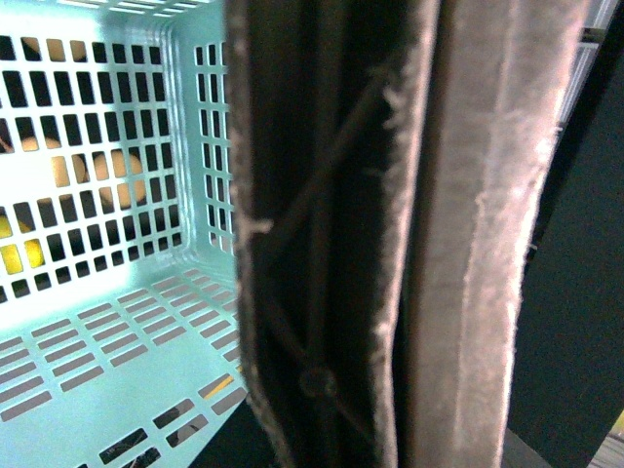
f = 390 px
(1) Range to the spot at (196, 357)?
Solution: I'd say 27.3 centimeters.
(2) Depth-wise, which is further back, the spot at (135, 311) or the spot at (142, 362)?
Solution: The spot at (135, 311) sits farther back.
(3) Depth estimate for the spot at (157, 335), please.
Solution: Approximately 28.6 centimeters.
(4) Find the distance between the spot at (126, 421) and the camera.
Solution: The spot at (126, 421) sits about 22.6 centimeters away.
